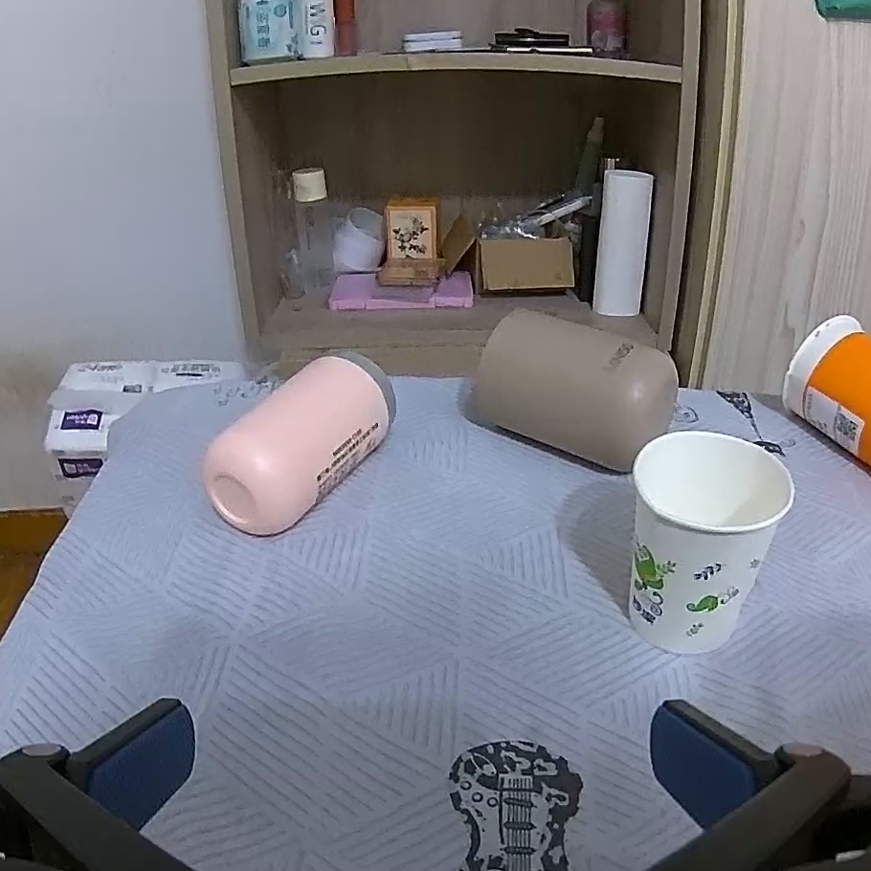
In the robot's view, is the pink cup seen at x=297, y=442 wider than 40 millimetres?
Yep
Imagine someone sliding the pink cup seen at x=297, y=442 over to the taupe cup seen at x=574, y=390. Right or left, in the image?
Right
